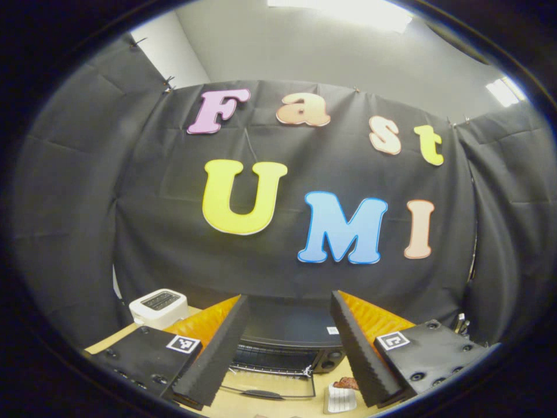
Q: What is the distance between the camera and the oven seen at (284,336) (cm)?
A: 36.6 cm
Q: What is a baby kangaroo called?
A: A joey
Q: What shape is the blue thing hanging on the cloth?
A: It is shaped like a capital letter M.
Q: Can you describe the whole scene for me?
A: Large colourful letters hang on a black cloth backdrop, seen through a wide fisheye lens. Below them is a light wooden table with a white boxy item on the left and a dark appliance with a wire rack in the middle. Two gripper fingers with black and orange parts reach in from the bottom.
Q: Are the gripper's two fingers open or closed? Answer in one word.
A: Open
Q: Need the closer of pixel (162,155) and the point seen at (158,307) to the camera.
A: the point seen at (158,307)
